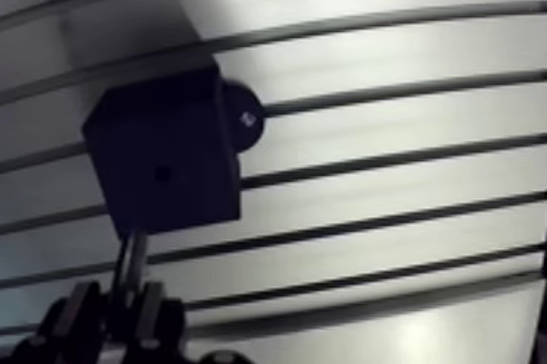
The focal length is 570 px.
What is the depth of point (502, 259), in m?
0.425
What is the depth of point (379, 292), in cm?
44.4
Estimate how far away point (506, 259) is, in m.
0.425
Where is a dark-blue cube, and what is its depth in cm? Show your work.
Location: (157, 137)
Endpoints: (96, 167), (229, 142)
Apparent size = √((229 - 96)² + (167 - 142)²) = 135 px
Actual size ≈ 7.5 cm
Distance = focal length × actual size / apparent size = 570 × 7.5 / 135 = 31.7 cm
